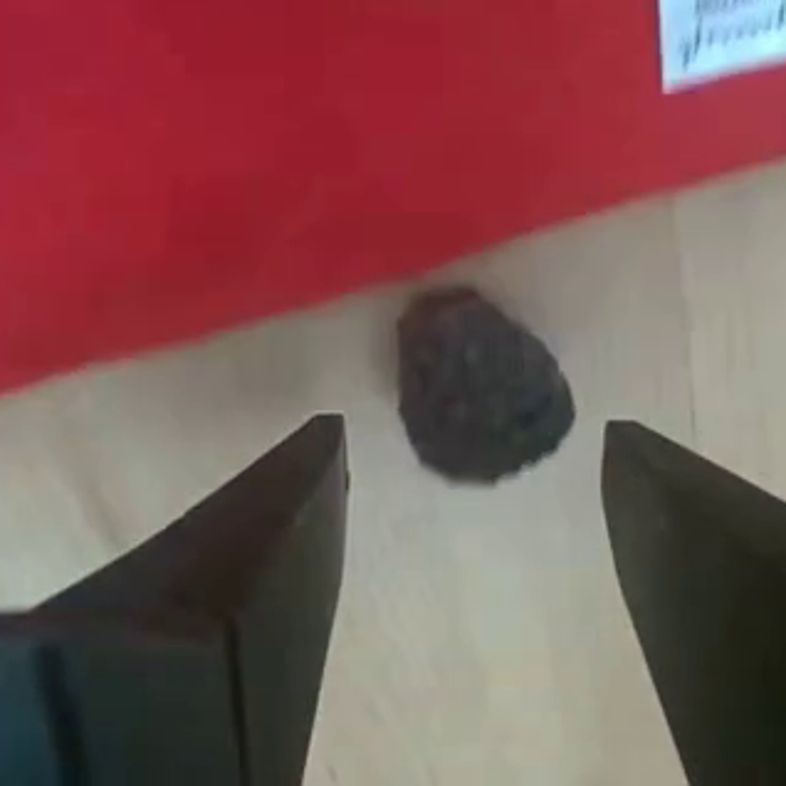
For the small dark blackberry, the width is 2.3 centimeters.
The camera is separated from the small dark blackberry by 11.1 centimeters.
